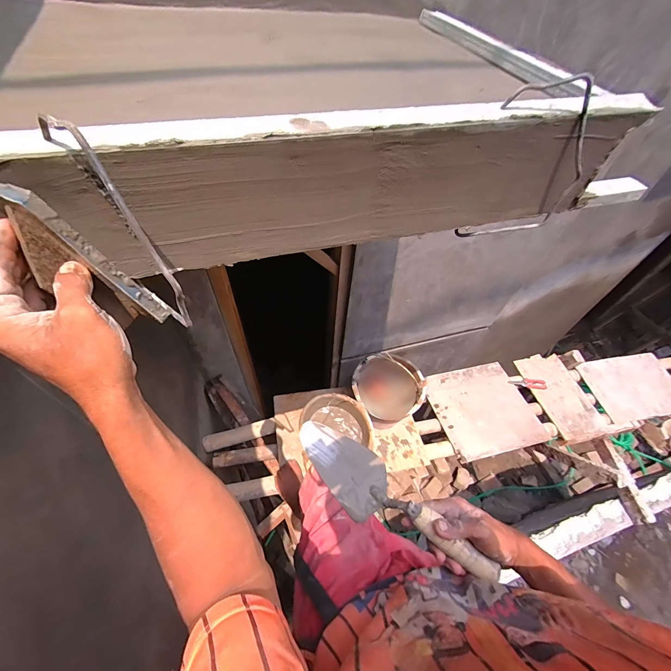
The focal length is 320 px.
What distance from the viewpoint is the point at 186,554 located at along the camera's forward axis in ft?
0.87

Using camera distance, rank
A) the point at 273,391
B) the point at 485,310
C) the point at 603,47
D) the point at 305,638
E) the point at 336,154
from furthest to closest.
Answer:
the point at 273,391 → the point at 485,310 → the point at 603,47 → the point at 305,638 → the point at 336,154

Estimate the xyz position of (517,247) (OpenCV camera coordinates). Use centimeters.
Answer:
(77.3, -37.5, 135.4)

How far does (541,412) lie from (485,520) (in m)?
1.29

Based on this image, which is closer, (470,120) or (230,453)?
(470,120)

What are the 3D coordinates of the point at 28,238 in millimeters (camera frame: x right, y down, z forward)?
(-218, -69, 226)

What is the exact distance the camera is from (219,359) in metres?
1.37

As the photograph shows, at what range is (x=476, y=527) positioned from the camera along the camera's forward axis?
385 mm

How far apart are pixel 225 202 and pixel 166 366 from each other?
80.1 centimetres

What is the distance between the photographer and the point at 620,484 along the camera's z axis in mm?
1395

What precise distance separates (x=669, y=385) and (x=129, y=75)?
2389 millimetres

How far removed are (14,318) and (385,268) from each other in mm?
1107

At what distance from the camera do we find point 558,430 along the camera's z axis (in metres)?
1.40

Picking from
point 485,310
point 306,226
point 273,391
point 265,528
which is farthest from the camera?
point 273,391

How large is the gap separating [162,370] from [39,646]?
2.208 ft

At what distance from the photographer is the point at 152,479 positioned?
25.6 centimetres

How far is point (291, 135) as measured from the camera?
273mm

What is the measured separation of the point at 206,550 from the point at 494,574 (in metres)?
0.35

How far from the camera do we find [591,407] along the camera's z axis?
1.49 m

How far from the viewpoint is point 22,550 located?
0.34 m

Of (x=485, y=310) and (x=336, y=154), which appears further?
(x=485, y=310)

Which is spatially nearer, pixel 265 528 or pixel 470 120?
pixel 470 120

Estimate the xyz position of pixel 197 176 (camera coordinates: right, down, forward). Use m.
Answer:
(-0.121, -0.140, 0.280)
